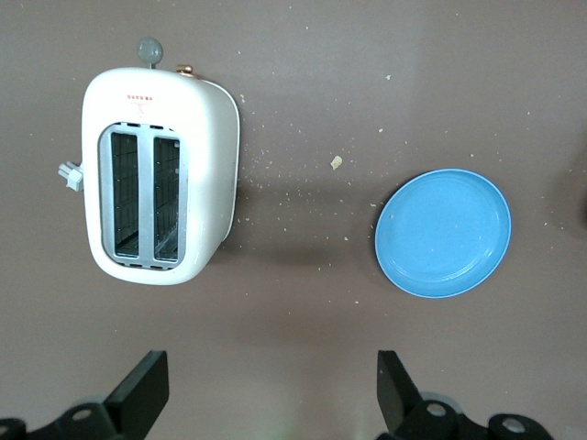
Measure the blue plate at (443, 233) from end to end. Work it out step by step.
Physical size ≈ 19.5 cm
Opposite edges: (376, 233), (510, 233)
Size in the image = 510 − 376 = 134 px
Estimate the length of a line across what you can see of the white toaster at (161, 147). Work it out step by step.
Physical size ≈ 25.9 cm
Opposite edges: (117, 276), (190, 67)
Size in the image = √((190 − 117)² + (276 − 67)²) = 221 px
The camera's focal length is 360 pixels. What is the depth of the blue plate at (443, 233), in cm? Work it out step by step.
Depth = focal length × physical size / size in the image = 360 × 19.5 / 134 = 52.4 cm
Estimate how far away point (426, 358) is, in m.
0.601
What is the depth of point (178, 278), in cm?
38.0
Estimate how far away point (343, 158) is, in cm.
50.4
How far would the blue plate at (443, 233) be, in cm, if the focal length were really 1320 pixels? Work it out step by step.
Depth = focal length × physical size / size in the image = 1320 × 19.5 / 134 = 192.1 cm
